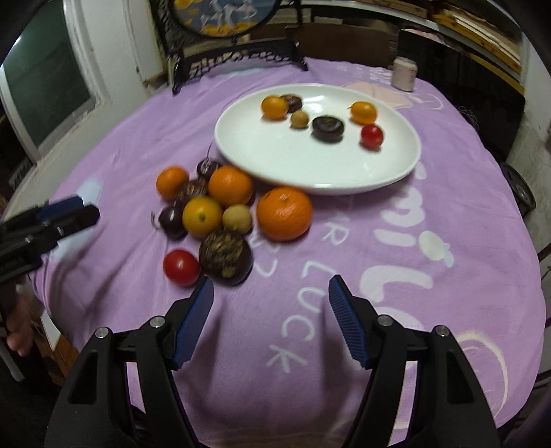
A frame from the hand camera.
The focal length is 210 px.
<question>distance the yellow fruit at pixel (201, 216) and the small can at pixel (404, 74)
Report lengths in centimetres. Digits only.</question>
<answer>55.9</answer>
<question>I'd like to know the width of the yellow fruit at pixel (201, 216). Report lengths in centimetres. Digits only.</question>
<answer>3.5</answer>
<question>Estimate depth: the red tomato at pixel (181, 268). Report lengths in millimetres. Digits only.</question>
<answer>145</answer>
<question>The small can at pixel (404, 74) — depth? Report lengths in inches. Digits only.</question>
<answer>13.7</answer>
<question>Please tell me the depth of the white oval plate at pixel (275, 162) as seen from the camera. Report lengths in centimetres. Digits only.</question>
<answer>22.4</answer>
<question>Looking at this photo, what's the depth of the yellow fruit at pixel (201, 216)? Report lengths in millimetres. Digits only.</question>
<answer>161</answer>
